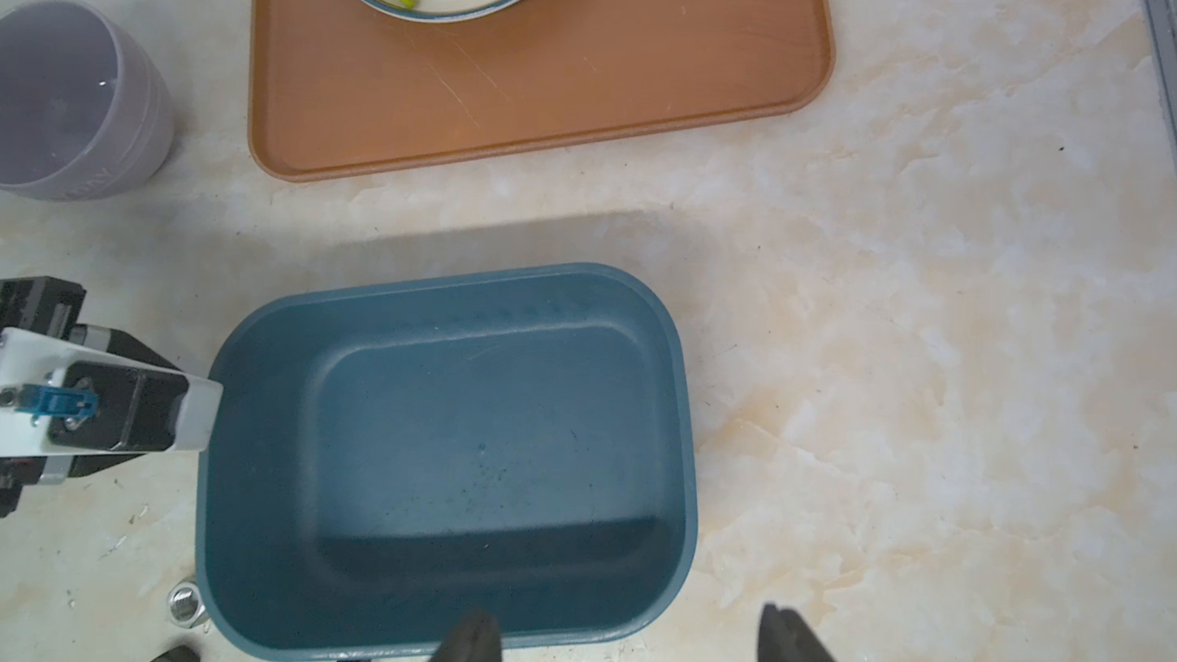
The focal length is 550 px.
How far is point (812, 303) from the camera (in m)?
0.321
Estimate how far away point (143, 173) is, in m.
0.346
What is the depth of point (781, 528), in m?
0.303
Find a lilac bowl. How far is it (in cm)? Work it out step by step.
Location: (56, 105)
Opposite edges: (34, 3), (83, 200)
Size in the image = √((83 - 34)² + (200 - 3)²) = 203 px
Physical size ≈ 11.9 cm
Depth = focal length · physical size / size in the image = 550 · 11.9 / 203 = 32.2 cm
